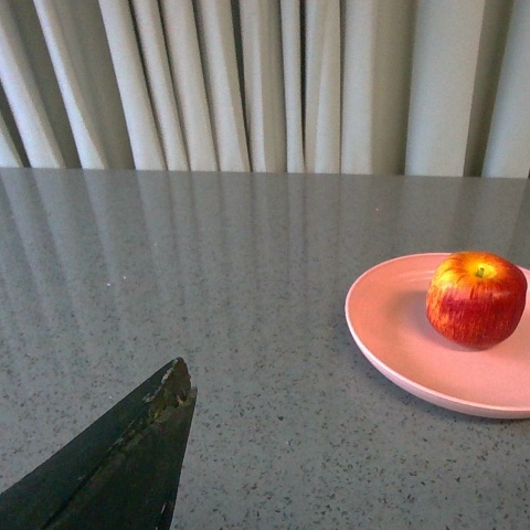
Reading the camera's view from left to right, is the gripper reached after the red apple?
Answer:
No.
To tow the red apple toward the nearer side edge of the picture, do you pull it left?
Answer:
No.
